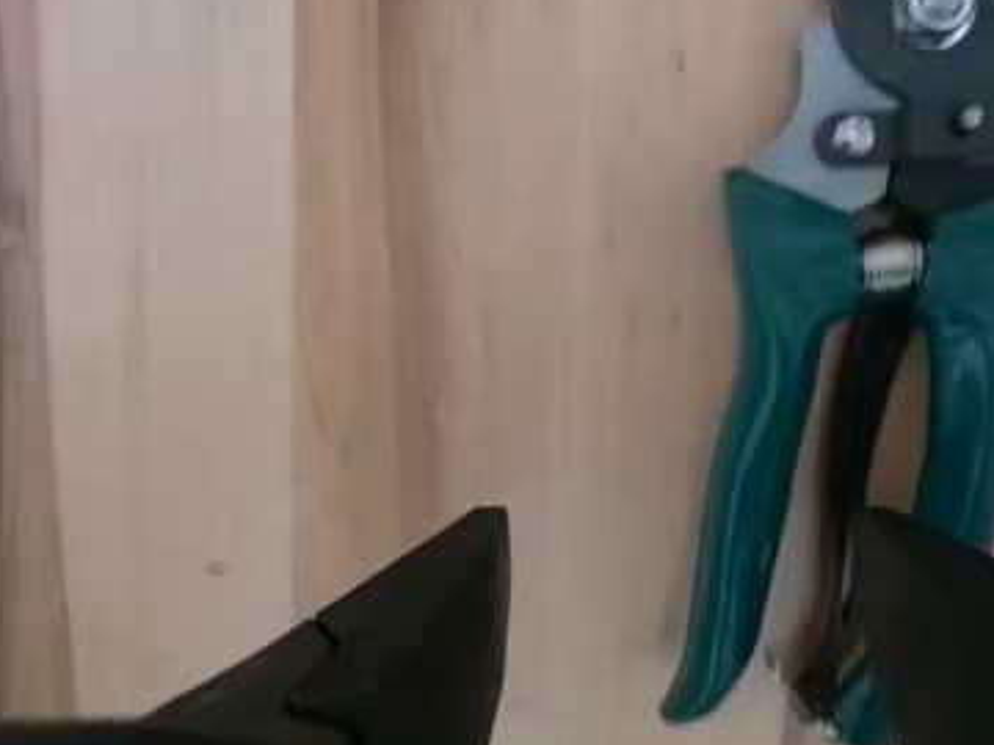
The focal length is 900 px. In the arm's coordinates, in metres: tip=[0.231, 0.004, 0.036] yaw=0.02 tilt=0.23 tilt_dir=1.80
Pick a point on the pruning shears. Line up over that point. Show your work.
Pruning shears: at (871, 349)
Spot straight below the gripper: (679, 473)
Offset right in the image: about 0.031 m
Offset up in the image: about 0.022 m
Image right, in the arm's axes = (cos(yaw), sin(yaw)) = (cos(0.02), sin(0.02)) = (1.000, 0.020)
Image up, in the arm's axes = (-sin(yaw), cos(yaw)) = (-0.020, 1.000)
Move = offset right * image right + offset up * image up = 0.031 * (1.000, 0.020) + 0.022 * (-0.020, 1.000) = (0.031, 0.023) m
New position = tip + move = (0.231, 0.004) + (0.031, 0.023) = (0.262, 0.027) m
Distance to move = sqrt(0.031^2 + 0.023^2) = 0.039 m
Lined up before the move (within 0.02 m)? 0.039 >= 0.02, so no
